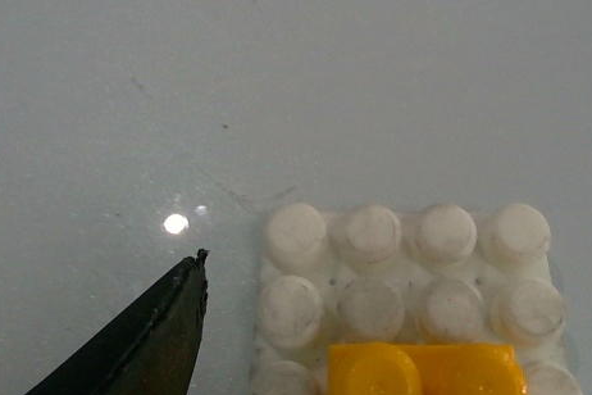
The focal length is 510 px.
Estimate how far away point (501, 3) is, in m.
0.332
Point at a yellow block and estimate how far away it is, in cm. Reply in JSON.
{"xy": [419, 390], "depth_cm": 14.9}
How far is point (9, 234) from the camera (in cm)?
24.3
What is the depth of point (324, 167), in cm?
26.2
